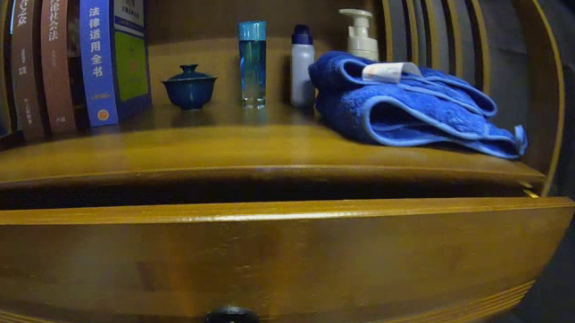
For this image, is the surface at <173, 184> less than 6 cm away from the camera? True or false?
False.

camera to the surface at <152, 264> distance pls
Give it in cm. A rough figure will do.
10 cm.

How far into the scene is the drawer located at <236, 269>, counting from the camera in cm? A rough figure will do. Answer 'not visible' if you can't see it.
11 cm.

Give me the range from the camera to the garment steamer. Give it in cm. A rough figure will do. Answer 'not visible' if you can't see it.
not visible

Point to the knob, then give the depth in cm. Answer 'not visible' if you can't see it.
<230, 322>, 11 cm

